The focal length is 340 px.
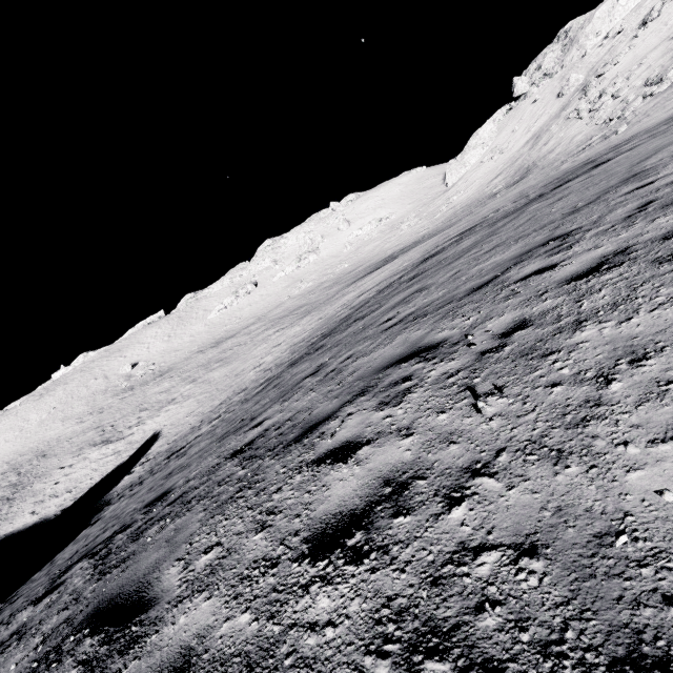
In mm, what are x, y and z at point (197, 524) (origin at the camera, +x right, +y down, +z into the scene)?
(-1579, 2127, 3812)

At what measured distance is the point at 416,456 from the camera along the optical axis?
266 centimetres

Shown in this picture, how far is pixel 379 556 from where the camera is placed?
6.59ft

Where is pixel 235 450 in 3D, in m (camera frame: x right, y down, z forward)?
(-1.90, 2.14, 6.30)

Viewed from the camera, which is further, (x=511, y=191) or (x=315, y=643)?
(x=511, y=191)

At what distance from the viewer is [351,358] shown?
7207mm

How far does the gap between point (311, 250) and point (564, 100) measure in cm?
4846

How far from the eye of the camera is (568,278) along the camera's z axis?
4273 mm

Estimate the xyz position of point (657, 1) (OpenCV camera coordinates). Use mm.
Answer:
(36636, -38195, 38375)

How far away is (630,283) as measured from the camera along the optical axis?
3.25 metres

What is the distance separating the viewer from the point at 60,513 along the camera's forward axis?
2358cm

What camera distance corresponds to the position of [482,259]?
8844mm

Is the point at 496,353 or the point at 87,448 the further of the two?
the point at 87,448

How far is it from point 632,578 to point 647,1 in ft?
222

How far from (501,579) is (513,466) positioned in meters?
0.70

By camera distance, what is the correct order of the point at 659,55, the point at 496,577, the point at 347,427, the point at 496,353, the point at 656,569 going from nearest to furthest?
the point at 656,569 → the point at 496,577 → the point at 496,353 → the point at 347,427 → the point at 659,55

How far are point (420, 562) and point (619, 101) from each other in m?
48.1

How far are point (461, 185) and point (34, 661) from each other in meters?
64.9

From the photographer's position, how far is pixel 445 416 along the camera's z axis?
2.94 metres

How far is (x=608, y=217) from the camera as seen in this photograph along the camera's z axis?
5.96 meters

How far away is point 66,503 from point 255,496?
3106 centimetres

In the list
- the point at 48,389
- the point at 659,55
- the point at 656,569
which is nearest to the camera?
the point at 656,569

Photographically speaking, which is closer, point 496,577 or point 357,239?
point 496,577
